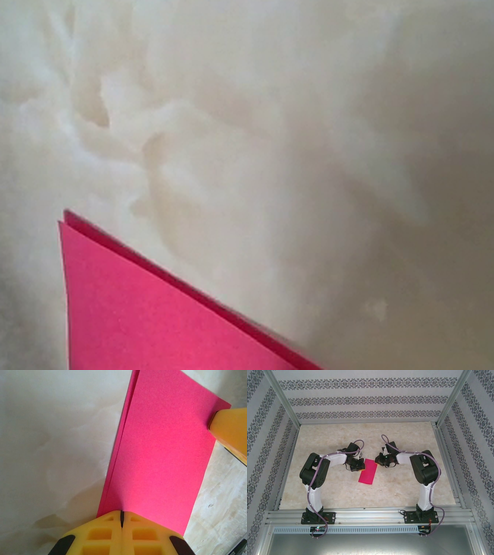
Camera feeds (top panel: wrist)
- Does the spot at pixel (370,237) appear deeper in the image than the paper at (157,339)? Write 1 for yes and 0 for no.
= 0
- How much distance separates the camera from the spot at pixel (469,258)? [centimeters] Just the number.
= 6.5
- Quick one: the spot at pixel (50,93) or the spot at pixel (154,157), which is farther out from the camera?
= spot at pixel (50,93)
